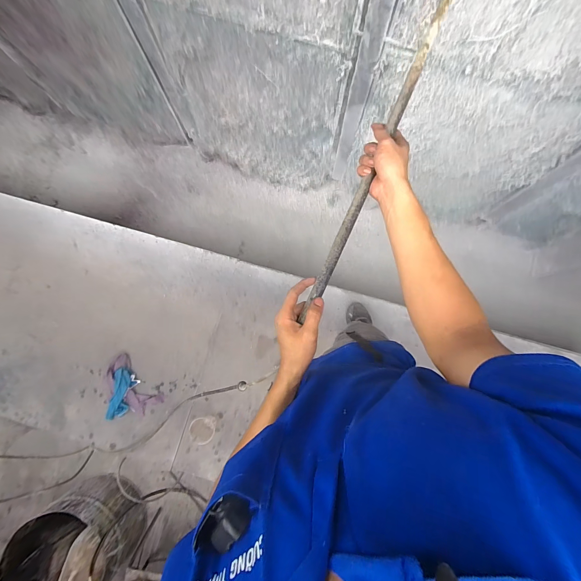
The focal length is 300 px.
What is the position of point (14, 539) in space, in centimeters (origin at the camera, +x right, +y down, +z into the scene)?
(-153.8, 138.7, 165.5)

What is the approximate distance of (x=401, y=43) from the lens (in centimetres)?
114.9

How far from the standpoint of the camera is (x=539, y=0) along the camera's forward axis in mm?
932

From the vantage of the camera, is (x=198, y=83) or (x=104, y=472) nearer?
(x=198, y=83)

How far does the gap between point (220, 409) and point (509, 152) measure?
197.1cm

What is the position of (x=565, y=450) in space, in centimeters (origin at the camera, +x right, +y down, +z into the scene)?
(17.7, 10.3, 19.1)

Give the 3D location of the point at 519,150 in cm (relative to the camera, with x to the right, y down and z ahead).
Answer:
(115.5, -70.4, 149.8)

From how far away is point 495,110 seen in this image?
4.328 ft

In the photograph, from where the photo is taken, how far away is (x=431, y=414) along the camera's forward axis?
26.2 centimetres

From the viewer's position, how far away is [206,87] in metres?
1.718

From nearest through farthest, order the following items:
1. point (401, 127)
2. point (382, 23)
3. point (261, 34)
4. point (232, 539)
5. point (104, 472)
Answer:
point (232, 539)
point (382, 23)
point (261, 34)
point (401, 127)
point (104, 472)

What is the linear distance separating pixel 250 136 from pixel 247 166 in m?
0.264

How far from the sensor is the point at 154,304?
161.5 cm

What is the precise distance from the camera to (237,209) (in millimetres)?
2350

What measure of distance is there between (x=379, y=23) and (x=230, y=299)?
1335mm

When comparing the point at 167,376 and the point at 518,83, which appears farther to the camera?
the point at 167,376

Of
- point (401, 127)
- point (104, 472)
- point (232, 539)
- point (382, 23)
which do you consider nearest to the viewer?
point (232, 539)

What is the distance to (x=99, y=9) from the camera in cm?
139.5

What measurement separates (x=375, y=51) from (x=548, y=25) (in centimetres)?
56.8

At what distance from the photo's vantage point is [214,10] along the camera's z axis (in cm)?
124.8

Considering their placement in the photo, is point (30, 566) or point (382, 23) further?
point (30, 566)

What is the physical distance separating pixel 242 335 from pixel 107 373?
72.2 cm

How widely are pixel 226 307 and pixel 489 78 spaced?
1.535 metres
